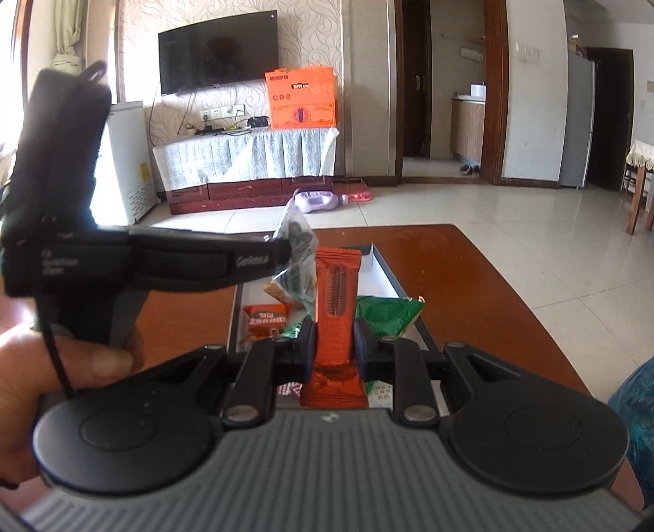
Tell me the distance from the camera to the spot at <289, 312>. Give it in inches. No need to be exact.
13
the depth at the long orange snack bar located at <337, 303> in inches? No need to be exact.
6
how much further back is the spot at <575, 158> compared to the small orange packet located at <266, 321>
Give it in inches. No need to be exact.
83
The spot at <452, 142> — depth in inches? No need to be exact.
135
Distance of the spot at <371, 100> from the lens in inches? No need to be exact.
81
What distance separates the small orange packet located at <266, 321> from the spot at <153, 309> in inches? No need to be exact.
7
